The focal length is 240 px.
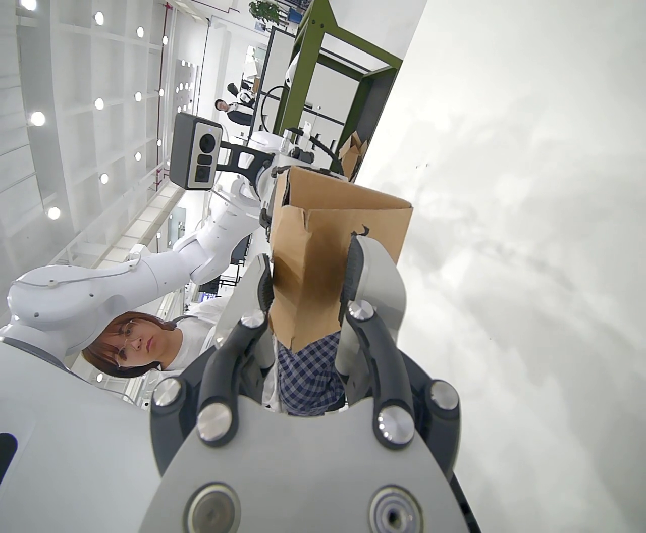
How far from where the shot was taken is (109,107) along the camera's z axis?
414.1 centimetres

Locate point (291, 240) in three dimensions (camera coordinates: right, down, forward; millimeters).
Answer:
(-10, -9, 118)

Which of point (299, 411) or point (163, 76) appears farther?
point (163, 76)

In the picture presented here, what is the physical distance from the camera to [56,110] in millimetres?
3229

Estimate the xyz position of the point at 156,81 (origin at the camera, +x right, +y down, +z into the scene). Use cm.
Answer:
(-348.1, -397.0, 512.4)

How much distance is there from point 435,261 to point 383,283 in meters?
0.276

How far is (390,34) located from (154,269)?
2273 mm

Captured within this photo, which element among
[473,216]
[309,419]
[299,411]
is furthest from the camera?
[299,411]

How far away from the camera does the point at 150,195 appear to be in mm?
5714

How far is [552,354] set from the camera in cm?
18.8

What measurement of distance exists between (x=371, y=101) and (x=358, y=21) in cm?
221.6

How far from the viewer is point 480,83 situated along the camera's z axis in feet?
0.943

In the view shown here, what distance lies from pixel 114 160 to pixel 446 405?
20.314ft

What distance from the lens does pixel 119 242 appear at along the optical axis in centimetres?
486.6

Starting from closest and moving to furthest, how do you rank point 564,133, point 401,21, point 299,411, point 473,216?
1. point 564,133
2. point 473,216
3. point 299,411
4. point 401,21

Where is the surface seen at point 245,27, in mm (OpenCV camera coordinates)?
(-1394, -4898, 4779)

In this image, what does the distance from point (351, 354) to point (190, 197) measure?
6.418 m

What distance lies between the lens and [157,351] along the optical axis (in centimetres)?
68.9

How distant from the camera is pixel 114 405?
27.7cm

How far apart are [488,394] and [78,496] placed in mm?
406

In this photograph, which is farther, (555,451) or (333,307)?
(555,451)

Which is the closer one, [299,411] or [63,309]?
[63,309]

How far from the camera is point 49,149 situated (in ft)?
10.830
